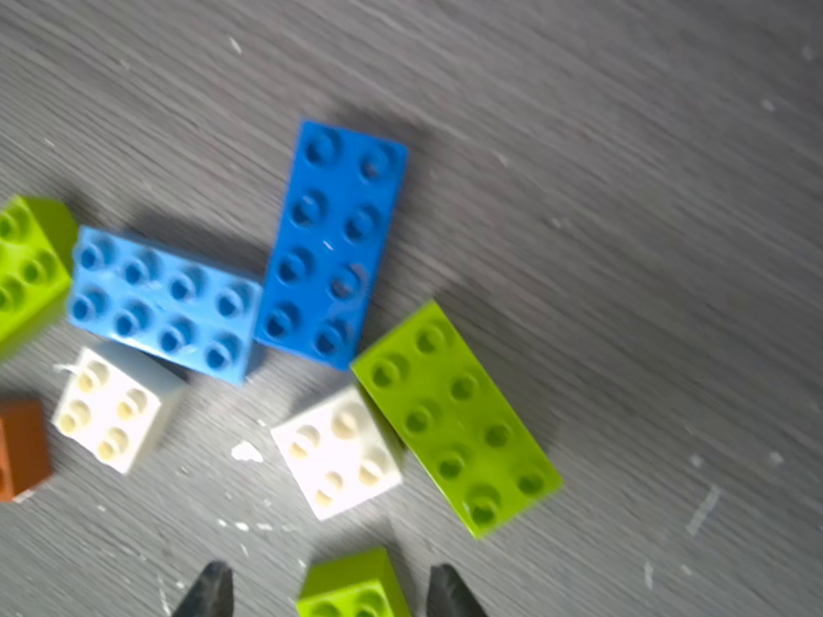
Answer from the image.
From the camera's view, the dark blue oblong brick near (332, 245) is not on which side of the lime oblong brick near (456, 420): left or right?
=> right
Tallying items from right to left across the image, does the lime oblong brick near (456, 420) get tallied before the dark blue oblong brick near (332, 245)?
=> yes
